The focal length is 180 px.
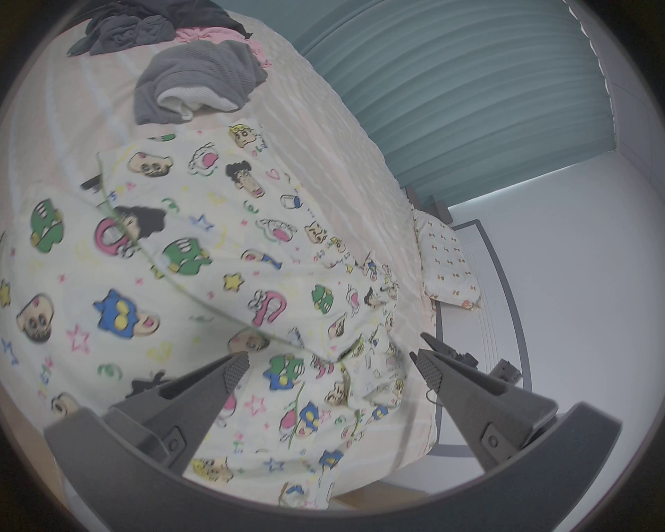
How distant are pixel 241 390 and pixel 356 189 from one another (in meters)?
0.49

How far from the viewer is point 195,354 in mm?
132

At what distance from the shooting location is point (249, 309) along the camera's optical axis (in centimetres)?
18.5

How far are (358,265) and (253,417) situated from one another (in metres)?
0.33

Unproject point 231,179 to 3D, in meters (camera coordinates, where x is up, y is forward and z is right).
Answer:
(0.110, 0.197, -0.128)

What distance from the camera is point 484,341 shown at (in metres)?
0.69

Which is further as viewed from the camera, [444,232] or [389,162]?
[389,162]

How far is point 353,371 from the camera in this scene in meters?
0.28

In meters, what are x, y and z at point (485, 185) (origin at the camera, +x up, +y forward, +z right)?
(0.711, 1.194, 1.357)

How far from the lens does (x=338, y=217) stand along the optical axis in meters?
0.39

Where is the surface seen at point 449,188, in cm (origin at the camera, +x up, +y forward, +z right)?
(69.4, 134.9, 104.8)

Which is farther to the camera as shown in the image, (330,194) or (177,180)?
(330,194)

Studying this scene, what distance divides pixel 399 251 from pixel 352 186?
12.58 inches

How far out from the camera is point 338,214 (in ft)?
1.28

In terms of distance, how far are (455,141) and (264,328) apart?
1.66 m

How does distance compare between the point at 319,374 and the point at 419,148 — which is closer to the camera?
the point at 319,374

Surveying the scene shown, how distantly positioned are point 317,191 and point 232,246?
22.8 centimetres

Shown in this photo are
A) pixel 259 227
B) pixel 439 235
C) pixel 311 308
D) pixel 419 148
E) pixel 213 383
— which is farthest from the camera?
pixel 419 148

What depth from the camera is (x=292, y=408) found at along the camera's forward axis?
181 mm

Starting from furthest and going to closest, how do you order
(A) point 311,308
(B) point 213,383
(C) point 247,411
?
1. (A) point 311,308
2. (C) point 247,411
3. (B) point 213,383

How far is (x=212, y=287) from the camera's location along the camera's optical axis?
16.1 cm

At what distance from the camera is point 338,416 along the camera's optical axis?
0.729 feet

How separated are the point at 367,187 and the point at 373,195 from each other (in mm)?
39
